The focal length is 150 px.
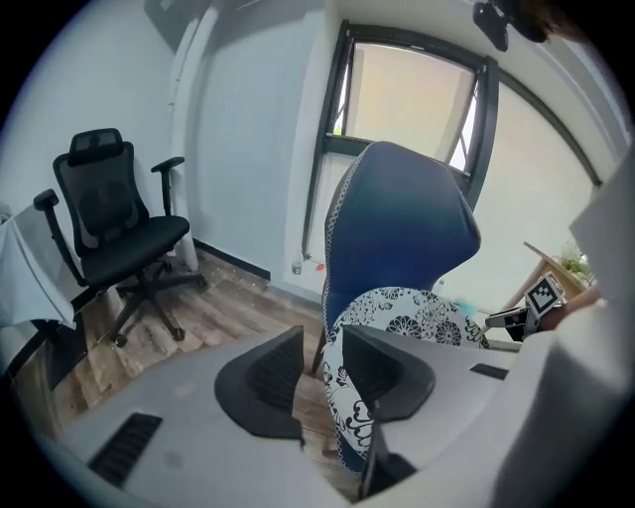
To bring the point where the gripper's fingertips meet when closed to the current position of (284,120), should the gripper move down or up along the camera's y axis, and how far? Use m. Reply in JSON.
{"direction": "up", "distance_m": 0.612}

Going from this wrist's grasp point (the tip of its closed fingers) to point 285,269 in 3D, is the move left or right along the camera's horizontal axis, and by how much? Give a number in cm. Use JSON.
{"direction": "left", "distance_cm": 20.8}

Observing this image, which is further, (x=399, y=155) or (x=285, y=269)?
(x=285, y=269)

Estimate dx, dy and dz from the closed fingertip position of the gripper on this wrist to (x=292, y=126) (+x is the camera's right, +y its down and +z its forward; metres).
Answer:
(-0.120, -0.577, 0.397)

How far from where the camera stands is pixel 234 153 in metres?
0.62

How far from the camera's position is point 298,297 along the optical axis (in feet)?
2.98

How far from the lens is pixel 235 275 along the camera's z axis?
0.94m

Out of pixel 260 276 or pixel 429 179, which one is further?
pixel 260 276

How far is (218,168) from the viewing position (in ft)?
2.23

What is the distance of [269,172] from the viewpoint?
62.3 cm

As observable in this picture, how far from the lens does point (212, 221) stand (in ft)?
2.82

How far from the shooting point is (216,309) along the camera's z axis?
0.71 m

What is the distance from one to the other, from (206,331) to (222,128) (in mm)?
1059

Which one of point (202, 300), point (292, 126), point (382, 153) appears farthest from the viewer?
point (202, 300)

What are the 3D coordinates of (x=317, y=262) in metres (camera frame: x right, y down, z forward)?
(-0.010, 0.071, 1.079)

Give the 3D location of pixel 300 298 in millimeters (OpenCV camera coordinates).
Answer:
(-122, 291, 928)

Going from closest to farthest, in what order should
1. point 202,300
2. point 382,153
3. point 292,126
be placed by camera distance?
point 382,153 → point 292,126 → point 202,300

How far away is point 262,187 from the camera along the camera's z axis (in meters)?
0.67

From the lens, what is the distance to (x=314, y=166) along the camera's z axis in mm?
767

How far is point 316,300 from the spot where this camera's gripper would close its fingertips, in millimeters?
802

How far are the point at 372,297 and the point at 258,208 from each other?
675mm

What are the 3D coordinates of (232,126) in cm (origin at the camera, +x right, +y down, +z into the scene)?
(-43.7, -63.8, 55.8)

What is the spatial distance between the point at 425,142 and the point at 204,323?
163.8 centimetres

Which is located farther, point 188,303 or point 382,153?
point 188,303

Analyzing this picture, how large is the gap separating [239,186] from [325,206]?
20.22 inches

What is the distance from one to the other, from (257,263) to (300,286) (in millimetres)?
306

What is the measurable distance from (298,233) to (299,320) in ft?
1.65
